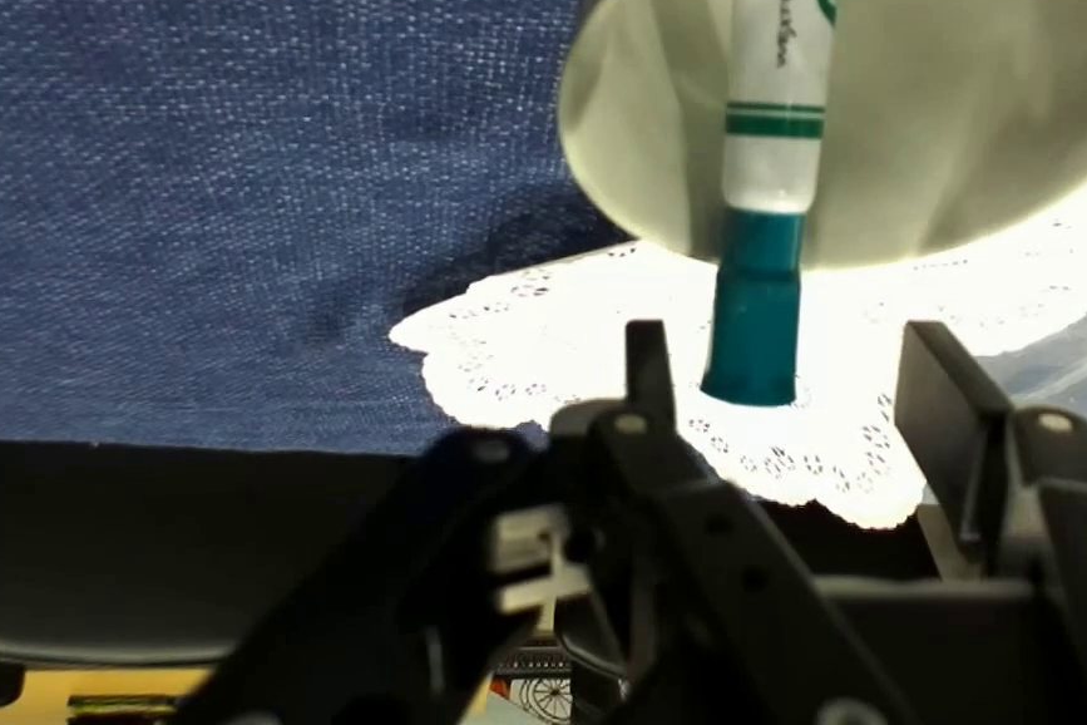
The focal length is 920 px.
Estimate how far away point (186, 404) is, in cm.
46.5
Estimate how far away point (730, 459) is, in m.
0.487
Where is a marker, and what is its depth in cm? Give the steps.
Pixel: (774, 154)
Edges: (725, 134), (821, 141)
Apparent size = sqrt((821 - 725)^2 + (141 - 134)^2) = 96 px
True size: about 1.6 cm
Depth = focal length * true size / apparent size = 920 * 1.6 / 96 = 15.3 cm
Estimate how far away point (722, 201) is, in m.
0.162
